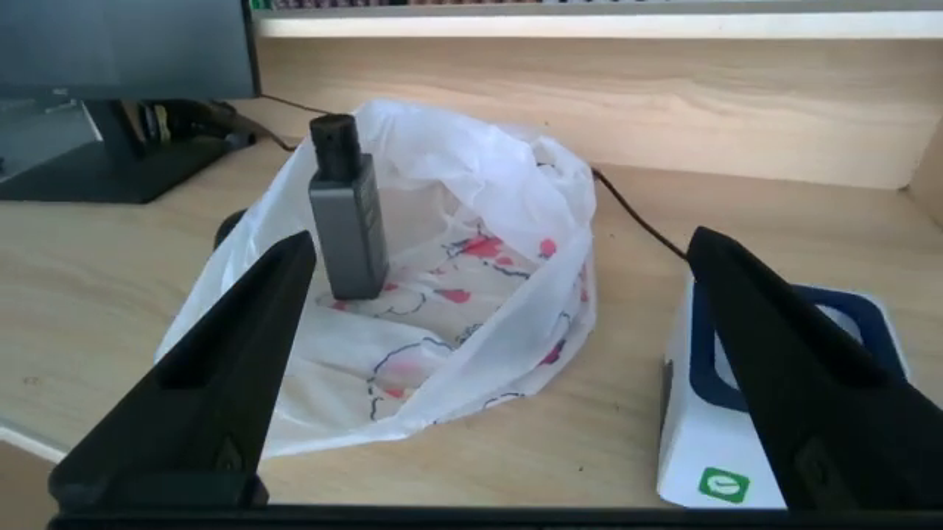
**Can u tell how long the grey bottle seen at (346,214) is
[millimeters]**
about 137 millimeters

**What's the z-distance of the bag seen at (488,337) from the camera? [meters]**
about 0.293 meters

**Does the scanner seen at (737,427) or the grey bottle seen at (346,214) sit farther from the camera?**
the grey bottle

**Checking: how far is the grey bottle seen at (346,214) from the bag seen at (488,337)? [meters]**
about 0.133 meters

